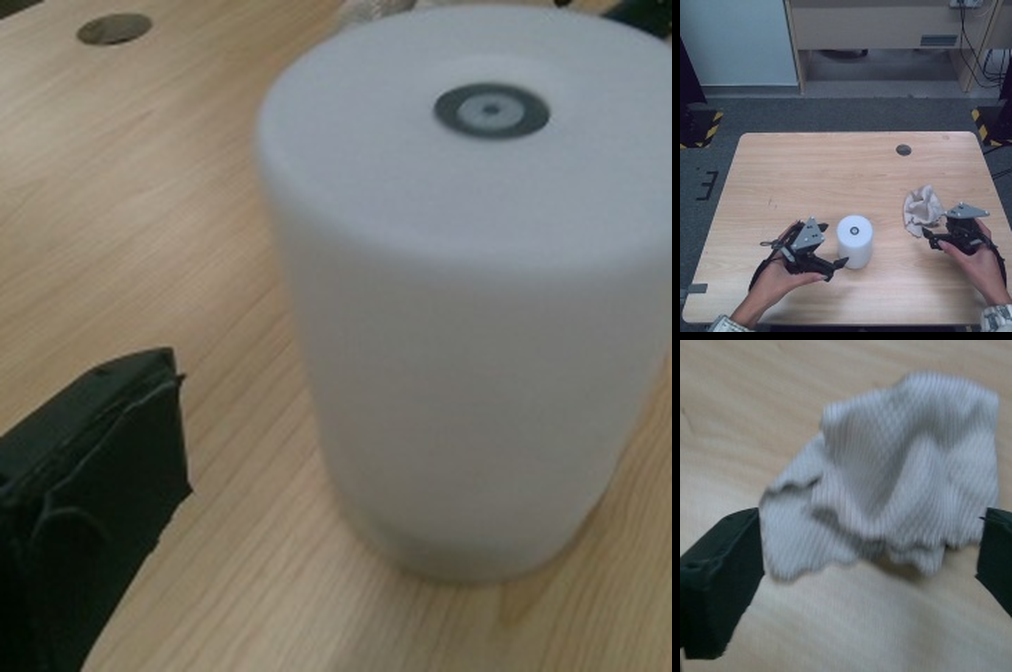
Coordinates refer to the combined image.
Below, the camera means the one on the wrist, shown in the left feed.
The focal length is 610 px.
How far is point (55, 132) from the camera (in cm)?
32.5
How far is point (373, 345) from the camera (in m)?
0.105
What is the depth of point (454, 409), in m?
0.112
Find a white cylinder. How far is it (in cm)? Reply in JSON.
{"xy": [502, 280], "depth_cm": 8.8}
